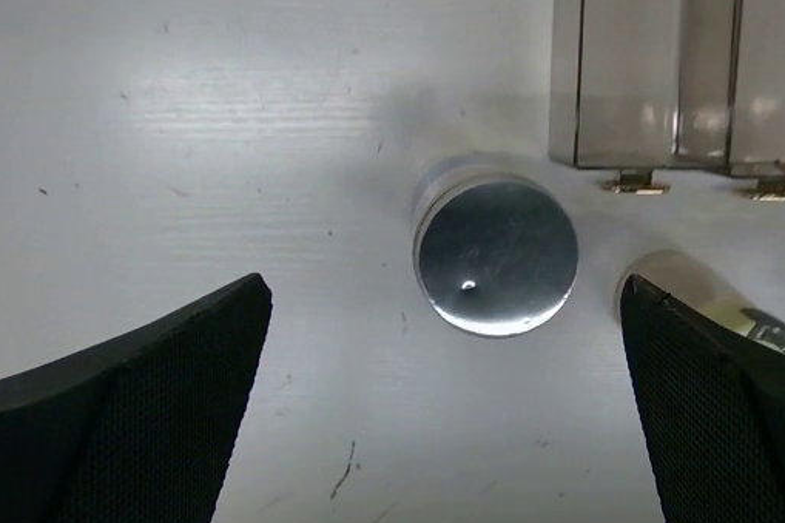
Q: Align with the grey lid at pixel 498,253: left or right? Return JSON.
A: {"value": "right"}
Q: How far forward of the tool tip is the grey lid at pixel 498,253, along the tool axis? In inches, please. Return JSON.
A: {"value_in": 1.6}
